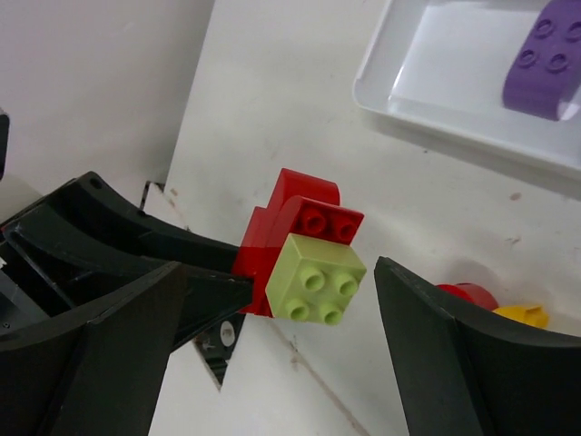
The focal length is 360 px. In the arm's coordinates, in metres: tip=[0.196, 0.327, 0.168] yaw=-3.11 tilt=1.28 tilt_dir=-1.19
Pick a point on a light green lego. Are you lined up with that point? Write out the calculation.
Light green lego: at (318, 274)
Where the gripper would land if it went straight down: (281, 267)
Error right in the image ≈ 0.018 m
Error up in the image ≈ -0.005 m
Image right, in the arm's axes = (cos(yaw), sin(yaw)) = (cos(-3.11), sin(-3.11)) = (-1.000, -0.032)
Image up, in the arm's axes = (-sin(yaw), cos(yaw)) = (0.032, -1.000)
Move = error right × image right + error up × image up = 0.018 × (-1.000, -0.032) + (-0.005) × (0.032, -1.000) = (-0.018, 0.004) m
Target = tip + move = (0.196, 0.327) + (-0.018, 0.004) = (0.178, 0.331) m
Length of the move = √((-0.018)² + 0.004²) = 0.018 m
Lined up (within 0.02 m)? 0.018 < 0.02, so yes
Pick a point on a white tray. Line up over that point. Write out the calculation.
White tray: at (438, 59)
Where the gripper would land if it went straight down: (281, 267)
Error right in the image ≈ 0.019 m
Error up in the image ≈ 0.157 m
Image right, in the arm's axes = (cos(yaw), sin(yaw)) = (cos(-3.11), sin(-3.11)) = (-1.000, -0.032)
Image up, in the arm's axes = (-sin(yaw), cos(yaw)) = (0.032, -1.000)
Move = error right × image right + error up × image up = 0.019 × (-1.000, -0.032) + 0.157 × (0.032, -1.000) = (-0.014, -0.158) m
Target = tip + move = (0.196, 0.327) + (-0.014, -0.158) = (0.182, 0.169) m
Length of the move = √((-0.014)² + (-0.158)²) = 0.159 m
Already lined up (within 0.02 m)? 0.159 ≥ 0.02, so no
